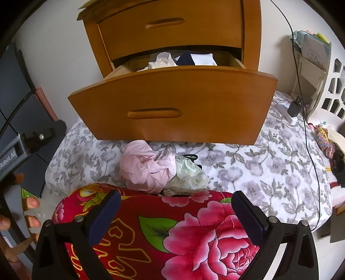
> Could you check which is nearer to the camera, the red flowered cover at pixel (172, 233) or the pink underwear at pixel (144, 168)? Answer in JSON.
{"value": "red flowered cover"}
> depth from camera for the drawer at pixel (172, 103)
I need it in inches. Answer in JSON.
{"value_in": 7.6}
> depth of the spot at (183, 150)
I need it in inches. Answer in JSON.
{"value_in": 15.6}
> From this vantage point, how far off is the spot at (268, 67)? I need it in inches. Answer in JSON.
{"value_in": 18.7}
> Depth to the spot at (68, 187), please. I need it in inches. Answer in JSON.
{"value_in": 14.6}
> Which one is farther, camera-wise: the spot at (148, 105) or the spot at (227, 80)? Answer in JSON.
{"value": "spot at (148, 105)"}
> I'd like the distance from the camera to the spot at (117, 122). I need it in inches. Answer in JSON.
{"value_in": 9.6}
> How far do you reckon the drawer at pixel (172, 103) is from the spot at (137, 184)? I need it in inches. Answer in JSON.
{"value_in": 6.3}
